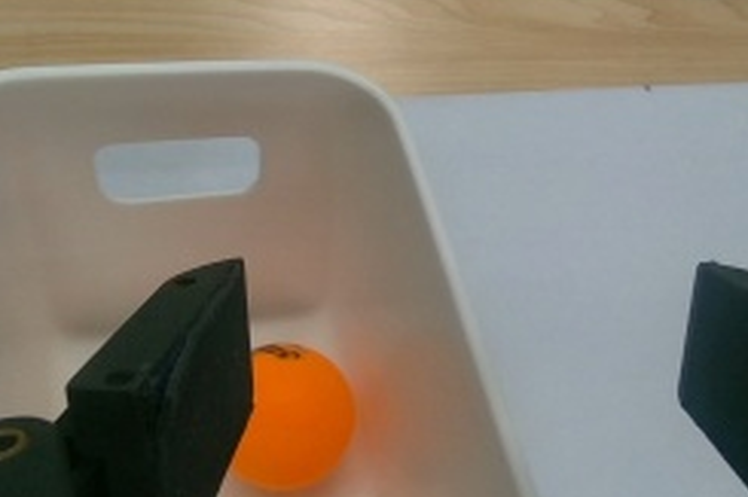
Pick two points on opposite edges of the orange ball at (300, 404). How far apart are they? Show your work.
Actual size ≈ 3.8 cm
Opposite edges: (284, 489), (311, 351)
Apparent size = √((311 − 284)² + (489 − 351)²) = 141 px
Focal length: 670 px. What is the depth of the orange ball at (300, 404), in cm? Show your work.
Depth = focal length × actual size ÷ apparent size = 670 × 3.8 ÷ 141 = 18.1 cm
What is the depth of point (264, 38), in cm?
33.2
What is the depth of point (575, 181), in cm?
29.3
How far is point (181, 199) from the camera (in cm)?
18.1
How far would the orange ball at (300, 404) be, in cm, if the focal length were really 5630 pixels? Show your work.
Depth = focal length × actual size ÷ apparent size = 5630 × 3.8 ÷ 141 = 151.7 cm
